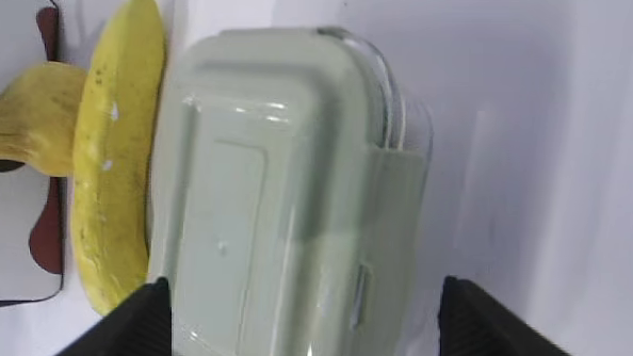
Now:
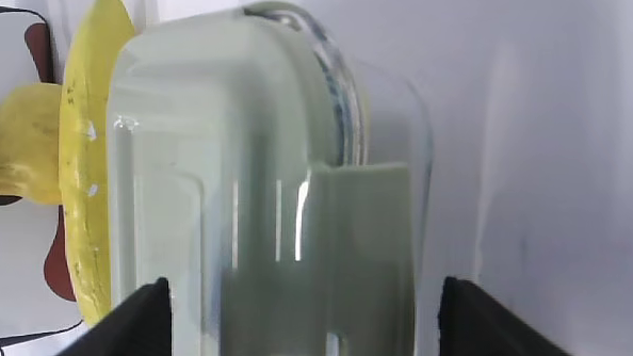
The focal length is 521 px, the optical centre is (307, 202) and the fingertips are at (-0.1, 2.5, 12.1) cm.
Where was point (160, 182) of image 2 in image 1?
[225, 150]
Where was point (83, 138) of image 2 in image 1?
[106, 116]
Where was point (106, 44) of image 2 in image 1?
[139, 36]
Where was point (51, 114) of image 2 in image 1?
[70, 91]
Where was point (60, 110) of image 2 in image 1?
[84, 89]
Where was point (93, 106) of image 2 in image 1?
[120, 89]
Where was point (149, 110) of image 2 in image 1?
[220, 95]
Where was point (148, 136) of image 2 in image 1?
[216, 116]
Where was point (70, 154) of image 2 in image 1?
[90, 129]
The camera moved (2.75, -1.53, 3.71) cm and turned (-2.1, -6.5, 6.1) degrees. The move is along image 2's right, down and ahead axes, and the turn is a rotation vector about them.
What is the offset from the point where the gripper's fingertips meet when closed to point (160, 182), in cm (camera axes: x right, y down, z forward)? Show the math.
Match in image 1: (225, 150)
Lens distortion: small
Corrected for the turn = (225, 150) rotated by (2.1, 6.5, -6.1) degrees = (278, 137)
Parallax in x = 278 - 160 = 118 px
Pixels from centre = 278 - 307 = -29 px
Depth = (focal length · move right - pixels from centre · move ahead) / parallax = (521 · 2.75 - (-29) · 3.71) / 118 = (1432.75 - (-107.59)) / 118 = 1540.34 / 118 = 13.1 cm
Right of the camera = (x - centre x) · depth / focal length = (160 - 307) · 13.1 / 521 = -3.7 cm
Down from the camera = (y - centre y) · depth / focal length = (182 - 202) · 13.1 / 521 = -0.5 cm
Offset = (right, down, depth) - fingertips = (-3.7, -0.5, 13.1) - (-0.1, 2.5, 12.1) = (-3.6, -3.0, 1.0) cm
Between the fingers? no
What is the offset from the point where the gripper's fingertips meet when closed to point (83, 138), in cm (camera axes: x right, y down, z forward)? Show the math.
Match in image 1: (106, 116)
Lens distortion: small
Corrected for the turn = (106, 116) rotated by (2.1, 6.5, -6.1) degrees = (162, 118)
Parallax in x = 162 - 83 = 79 px
Pixels from centre = 162 - 307 = -145 px
Depth = (focal length · move right - pixels from centre · move ahead) / parallax = (521 · 2.75 - (-145) · 3.71) / 79 = (1432.75 - (-537.95)) / 79 = 1970.7 / 79 = 24.9 cm
Right of the camera = (x - centre x) · depth / focal length = (83 - 307) · 24.9 / 521 = -10.7 cm
Down from the camera = (y - centre y) · depth / focal length = (138 - 202) · 24.9 / 521 = -3.1 cm
Offset = (right, down, depth) - fingertips = (-10.7, -3.1, 24.9) - (-0.1, 2.5, 12.1) = (-10.6, -5.6, 12.8) cm
Between the fingers? no
